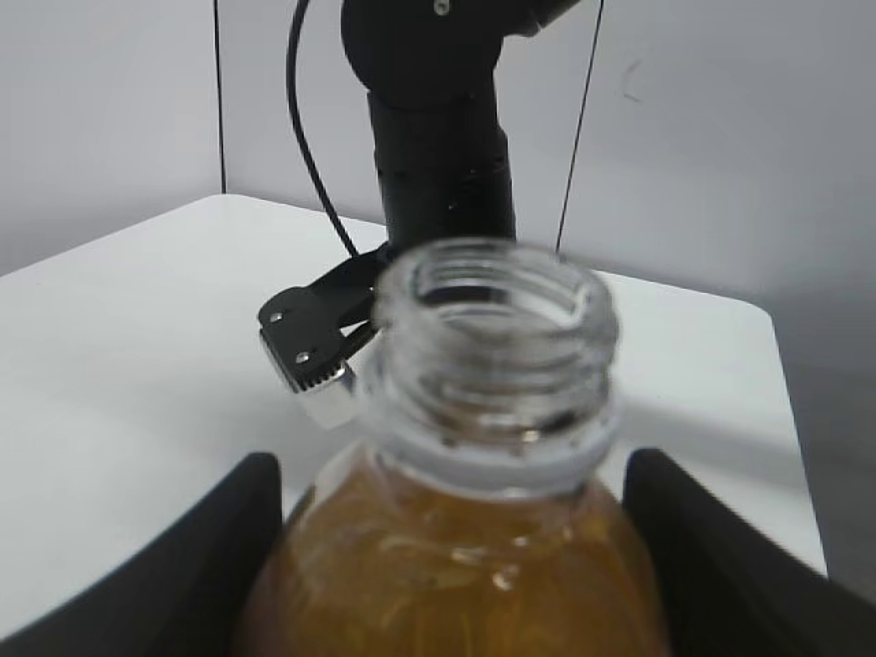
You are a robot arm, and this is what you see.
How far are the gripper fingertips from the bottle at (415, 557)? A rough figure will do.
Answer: roughly 0.04 metres
